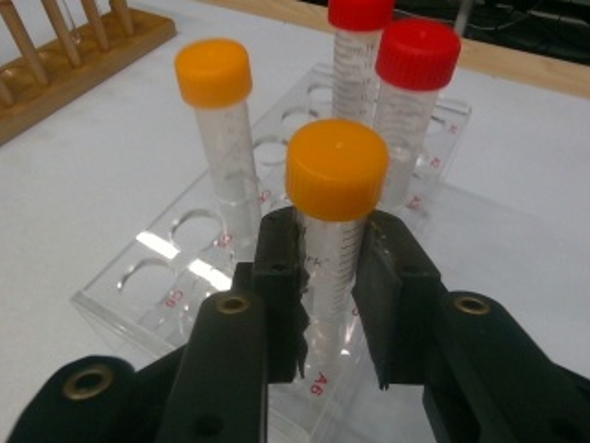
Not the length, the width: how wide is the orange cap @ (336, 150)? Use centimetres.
1.6 centimetres
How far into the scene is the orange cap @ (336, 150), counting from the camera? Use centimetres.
6.6 centimetres
